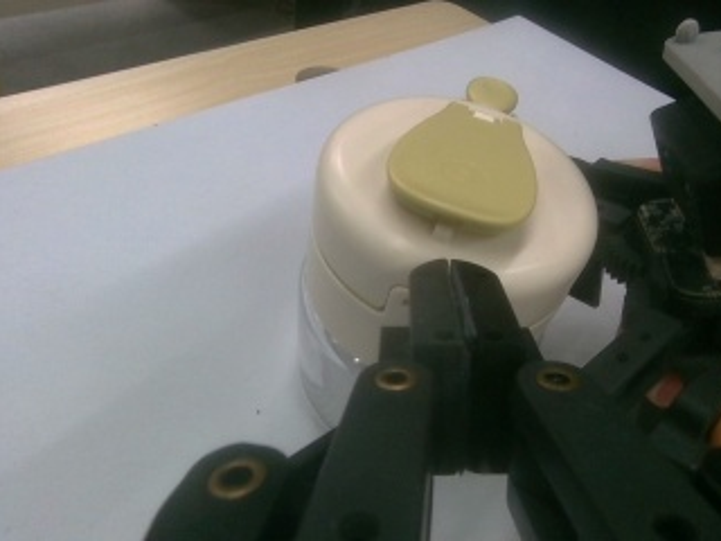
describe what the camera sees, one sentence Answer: A clear container with a cream lid and a yellow-green flap stands on a white surface behind closed black gripper fingers, with more black robot hardware to the right.
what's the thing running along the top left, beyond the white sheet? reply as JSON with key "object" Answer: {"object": "light wooden table edge"}
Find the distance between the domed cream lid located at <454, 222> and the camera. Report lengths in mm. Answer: 92 millimeters.
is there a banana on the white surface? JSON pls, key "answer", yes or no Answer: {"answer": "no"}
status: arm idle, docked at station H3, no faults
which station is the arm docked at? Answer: The arm is docked at station H3.
